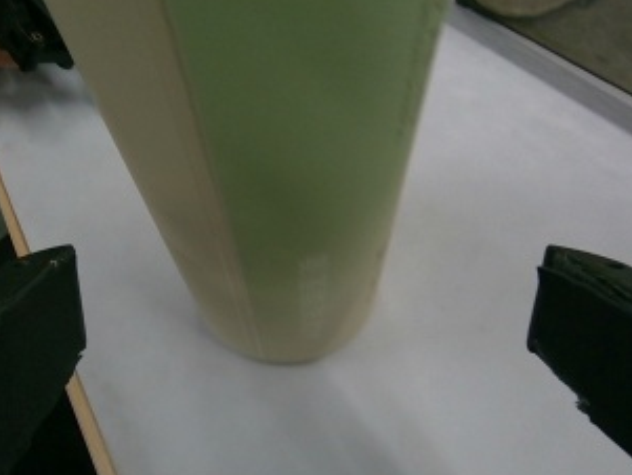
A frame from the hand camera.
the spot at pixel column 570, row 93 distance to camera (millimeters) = 266
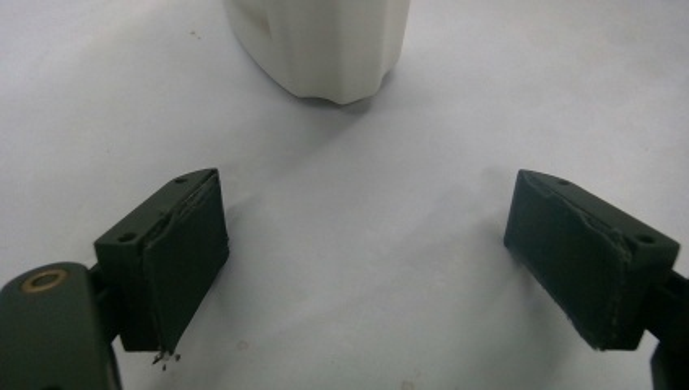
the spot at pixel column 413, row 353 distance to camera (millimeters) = 92
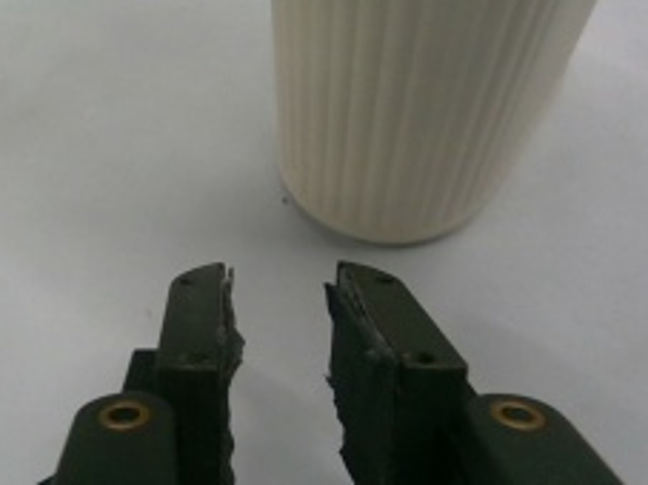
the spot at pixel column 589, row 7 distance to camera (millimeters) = 120
